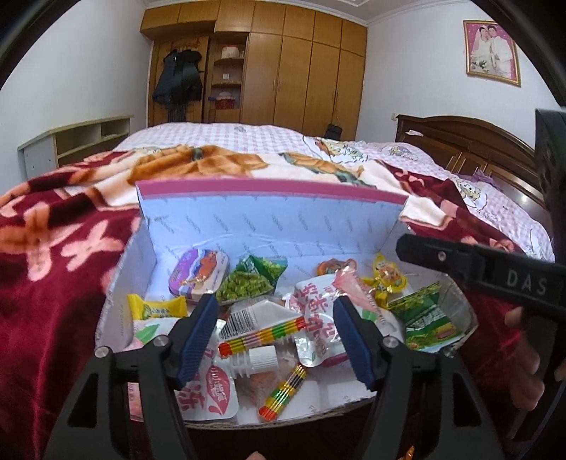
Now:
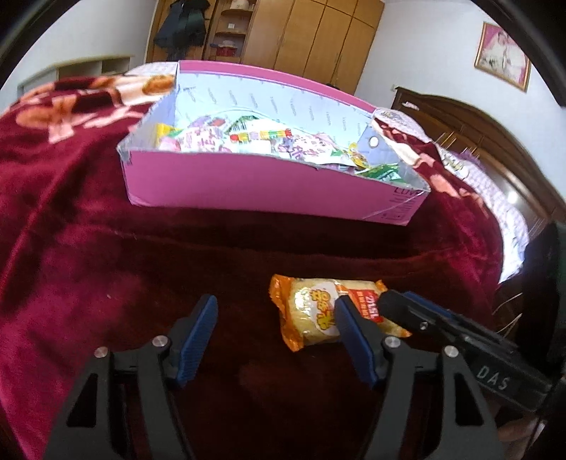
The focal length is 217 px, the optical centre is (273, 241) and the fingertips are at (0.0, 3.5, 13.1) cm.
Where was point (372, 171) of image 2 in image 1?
[409, 305]
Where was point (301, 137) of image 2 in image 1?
[318, 295]
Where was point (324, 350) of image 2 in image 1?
out of view
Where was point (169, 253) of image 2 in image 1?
out of view
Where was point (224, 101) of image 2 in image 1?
[210, 228]
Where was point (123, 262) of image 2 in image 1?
out of view
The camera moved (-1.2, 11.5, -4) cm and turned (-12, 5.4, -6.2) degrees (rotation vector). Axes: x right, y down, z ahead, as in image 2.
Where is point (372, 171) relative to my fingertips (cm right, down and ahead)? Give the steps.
Same point in image 1: (409, 305)
Lens distortion: too large to triangulate
Estimated depth: about 22.2 cm
Right of the camera: about 11.3 cm
Down from the camera: about -8.0 cm
Offset = (right, down, depth) - fingertips = (11.3, -8.0, 22.2) - (0.0, 3.5, 13.1) = (11.3, -11.5, 9.1) cm
If I closed now, would that point be between the fingertips? no
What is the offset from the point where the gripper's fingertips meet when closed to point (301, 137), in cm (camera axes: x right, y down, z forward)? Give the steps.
Same point in image 1: (318, 295)
Lens distortion: too large to triangulate
Estimated depth: about 20.4 cm
Right of the camera: about 2.8 cm
Down from the camera: about -10.7 cm
Offset = (right, down, depth) - fingertips = (2.8, -10.7, 20.4) - (0.0, 3.5, 13.1) = (2.8, -14.2, 7.3) cm
If I closed now, would that point be between the fingertips? no
